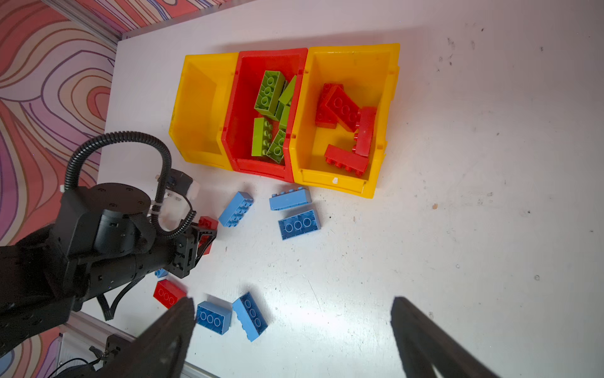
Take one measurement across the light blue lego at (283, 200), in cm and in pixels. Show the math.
Actual size ≈ 6.8 cm
Opposite edges: (270, 204), (309, 193)
Apparent size = sqrt((309 - 270)^2 + (204 - 193)^2) = 41 px
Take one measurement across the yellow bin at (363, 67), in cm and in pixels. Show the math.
Actual size ≈ 11.8 cm
Opposite edges: (298, 104), (387, 121)
Apparent size = sqrt((387 - 298)^2 + (121 - 104)^2) = 91 px
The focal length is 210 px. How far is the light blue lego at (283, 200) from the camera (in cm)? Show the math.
Depth = focal length * actual size / apparent size = 210 * 6.8 / 41 = 34.8 cm
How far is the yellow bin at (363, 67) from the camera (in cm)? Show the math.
Depth = focal length * actual size / apparent size = 210 * 11.8 / 91 = 27.2 cm
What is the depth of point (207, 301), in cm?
41.4
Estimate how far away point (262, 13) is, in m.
0.438
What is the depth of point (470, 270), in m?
0.274
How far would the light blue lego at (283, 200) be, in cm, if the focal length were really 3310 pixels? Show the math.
Depth = focal length * actual size / apparent size = 3310 * 6.8 / 41 = 549.0 cm
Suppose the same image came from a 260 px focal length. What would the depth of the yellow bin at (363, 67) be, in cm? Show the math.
Depth = focal length * actual size / apparent size = 260 * 11.8 / 91 = 33.7 cm
